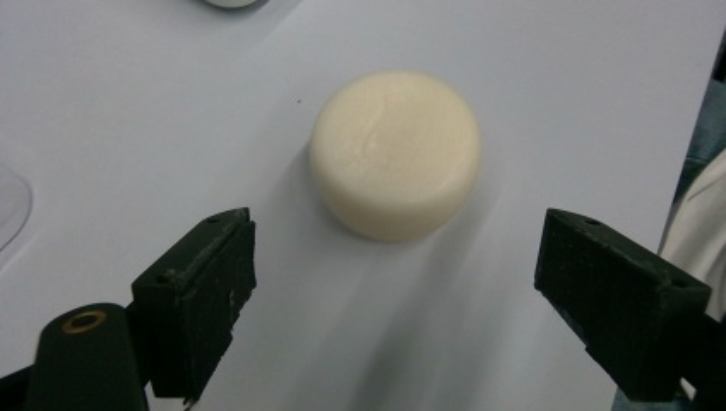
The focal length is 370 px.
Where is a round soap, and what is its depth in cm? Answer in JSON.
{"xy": [394, 141], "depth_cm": 13.4}
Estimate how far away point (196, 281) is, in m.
0.067
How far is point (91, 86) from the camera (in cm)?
19.7
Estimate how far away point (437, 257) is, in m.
0.159
